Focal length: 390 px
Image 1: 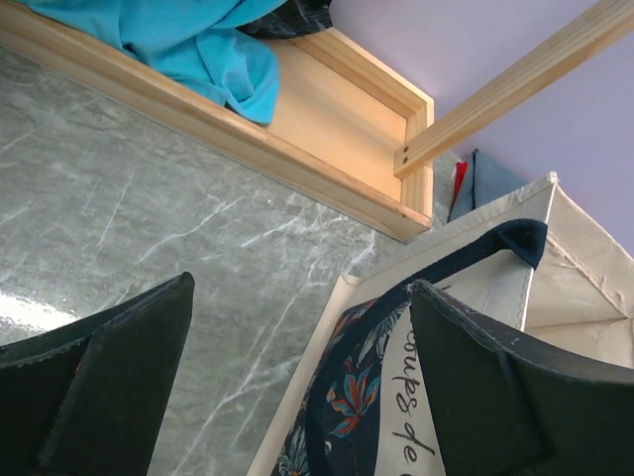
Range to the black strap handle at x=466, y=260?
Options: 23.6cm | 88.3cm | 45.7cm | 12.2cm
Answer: 23.6cm
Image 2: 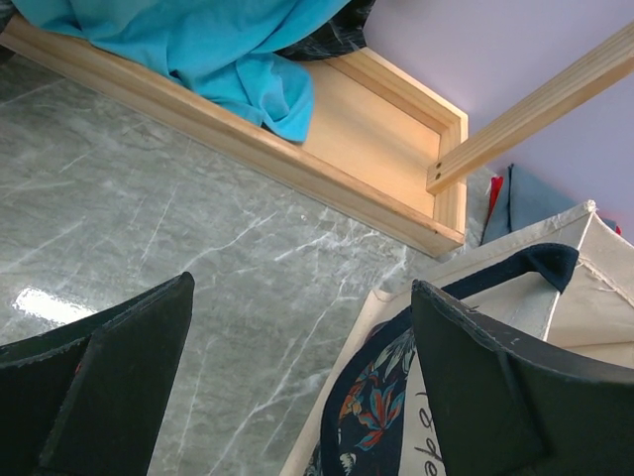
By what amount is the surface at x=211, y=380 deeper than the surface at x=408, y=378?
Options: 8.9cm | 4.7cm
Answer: 8.9cm
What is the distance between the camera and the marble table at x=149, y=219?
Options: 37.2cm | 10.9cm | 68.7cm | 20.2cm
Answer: 37.2cm
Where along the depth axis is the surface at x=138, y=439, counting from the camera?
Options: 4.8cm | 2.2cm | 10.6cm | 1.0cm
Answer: 10.6cm
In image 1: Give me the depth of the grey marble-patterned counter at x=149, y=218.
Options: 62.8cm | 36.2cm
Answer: 36.2cm
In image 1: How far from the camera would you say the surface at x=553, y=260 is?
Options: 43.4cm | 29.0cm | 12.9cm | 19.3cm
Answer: 29.0cm
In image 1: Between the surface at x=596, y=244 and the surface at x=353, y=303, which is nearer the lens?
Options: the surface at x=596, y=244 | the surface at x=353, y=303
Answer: the surface at x=596, y=244
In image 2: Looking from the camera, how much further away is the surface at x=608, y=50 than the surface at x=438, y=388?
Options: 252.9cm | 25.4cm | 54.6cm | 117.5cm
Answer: 25.4cm
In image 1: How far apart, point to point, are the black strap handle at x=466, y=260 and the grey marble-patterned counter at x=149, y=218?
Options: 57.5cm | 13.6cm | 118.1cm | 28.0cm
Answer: 28.0cm
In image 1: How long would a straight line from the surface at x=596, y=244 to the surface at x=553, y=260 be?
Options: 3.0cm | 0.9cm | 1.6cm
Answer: 3.0cm
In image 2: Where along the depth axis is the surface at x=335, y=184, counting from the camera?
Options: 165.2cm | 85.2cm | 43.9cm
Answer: 43.9cm
